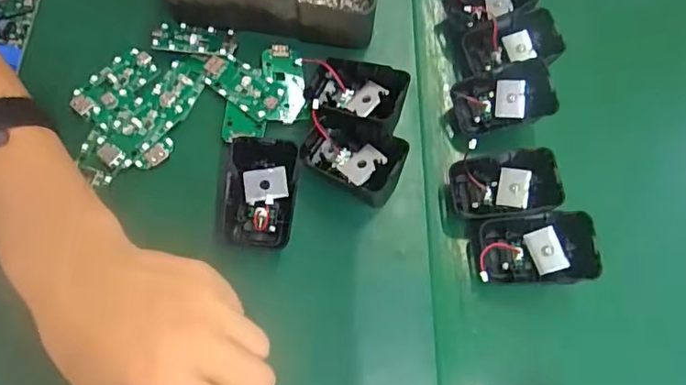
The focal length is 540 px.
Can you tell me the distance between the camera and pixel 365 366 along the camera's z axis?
0.337 meters

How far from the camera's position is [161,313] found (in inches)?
10.55

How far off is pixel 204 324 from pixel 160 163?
0.477 feet

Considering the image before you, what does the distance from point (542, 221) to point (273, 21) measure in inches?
9.33

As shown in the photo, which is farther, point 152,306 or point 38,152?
point 38,152

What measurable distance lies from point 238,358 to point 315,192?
12.0 cm

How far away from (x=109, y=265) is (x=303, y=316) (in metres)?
0.123

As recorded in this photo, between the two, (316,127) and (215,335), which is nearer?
(215,335)

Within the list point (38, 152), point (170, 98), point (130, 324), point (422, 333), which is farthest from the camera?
point (170, 98)

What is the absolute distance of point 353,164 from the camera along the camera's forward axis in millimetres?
361

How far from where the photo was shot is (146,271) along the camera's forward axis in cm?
28.1

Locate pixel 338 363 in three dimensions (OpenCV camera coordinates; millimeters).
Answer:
(-2, 104, 339)

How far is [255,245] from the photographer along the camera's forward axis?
0.349 m

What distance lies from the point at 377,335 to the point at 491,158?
143 mm

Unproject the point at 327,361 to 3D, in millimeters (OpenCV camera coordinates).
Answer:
(-9, 103, 340)

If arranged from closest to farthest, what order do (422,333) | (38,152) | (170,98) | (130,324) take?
1. (130,324)
2. (38,152)
3. (422,333)
4. (170,98)

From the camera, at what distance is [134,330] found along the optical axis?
0.265 metres

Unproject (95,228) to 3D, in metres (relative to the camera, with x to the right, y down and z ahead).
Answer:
(-0.129, 0.019, 0.286)

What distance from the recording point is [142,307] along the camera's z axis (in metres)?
0.268

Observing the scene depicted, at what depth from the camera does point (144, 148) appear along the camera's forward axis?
371 mm

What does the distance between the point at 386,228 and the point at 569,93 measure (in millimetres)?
604

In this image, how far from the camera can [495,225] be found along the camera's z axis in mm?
356

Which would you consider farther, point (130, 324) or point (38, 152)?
point (38, 152)
